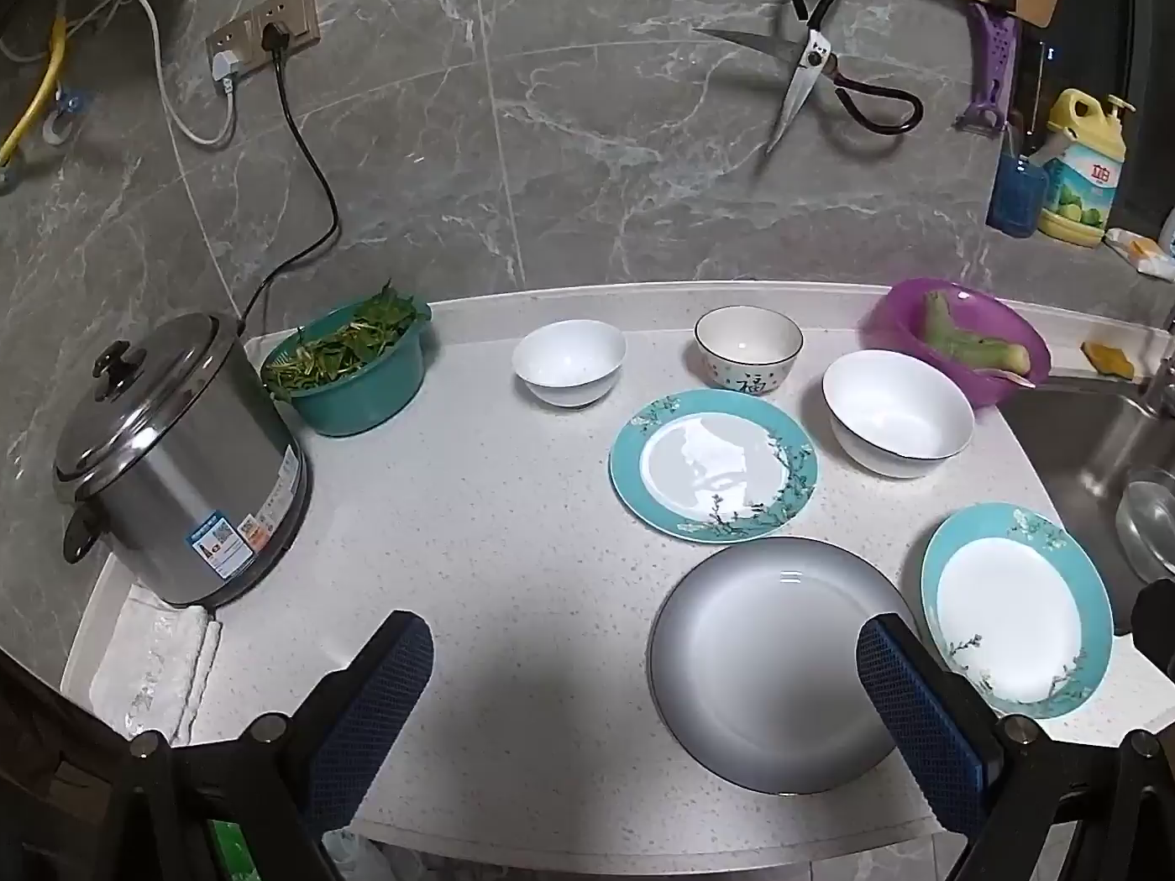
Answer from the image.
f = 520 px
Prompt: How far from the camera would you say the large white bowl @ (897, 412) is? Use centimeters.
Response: 54.7 cm

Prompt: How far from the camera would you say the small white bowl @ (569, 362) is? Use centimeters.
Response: 60.1 cm

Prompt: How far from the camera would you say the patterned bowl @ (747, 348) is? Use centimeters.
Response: 61.3 cm

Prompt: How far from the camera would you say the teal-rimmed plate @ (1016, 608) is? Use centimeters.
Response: 37.4 cm

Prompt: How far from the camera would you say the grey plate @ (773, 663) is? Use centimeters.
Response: 36.4 cm

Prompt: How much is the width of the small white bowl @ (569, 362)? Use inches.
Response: 4.9 in

